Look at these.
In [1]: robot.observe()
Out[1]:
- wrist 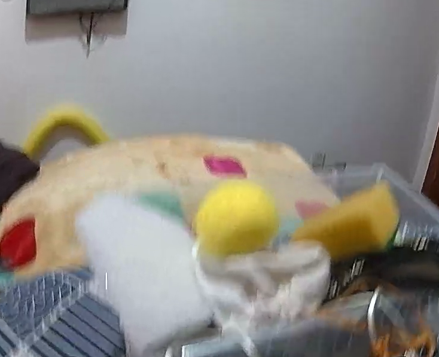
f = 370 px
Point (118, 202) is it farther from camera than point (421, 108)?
No
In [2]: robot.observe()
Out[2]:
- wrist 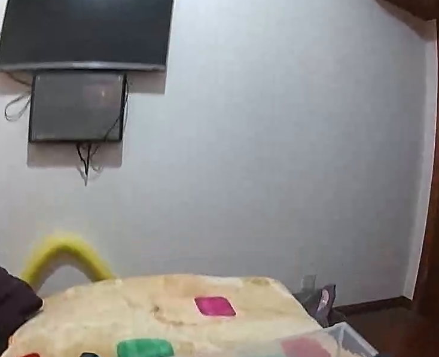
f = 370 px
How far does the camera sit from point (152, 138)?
Approx. 161.1 cm
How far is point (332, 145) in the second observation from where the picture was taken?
Approx. 194.0 cm
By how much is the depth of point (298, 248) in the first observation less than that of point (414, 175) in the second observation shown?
199.7 cm
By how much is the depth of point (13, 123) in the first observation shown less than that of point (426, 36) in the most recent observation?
79.4 cm
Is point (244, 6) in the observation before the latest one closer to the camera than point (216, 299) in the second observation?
No
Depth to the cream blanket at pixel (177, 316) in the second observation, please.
Approx. 77.1 cm
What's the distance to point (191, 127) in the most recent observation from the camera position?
Approx. 166.7 cm
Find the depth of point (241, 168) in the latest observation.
Approx. 176.4 cm
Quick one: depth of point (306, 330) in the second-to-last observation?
Approx. 17.7 cm
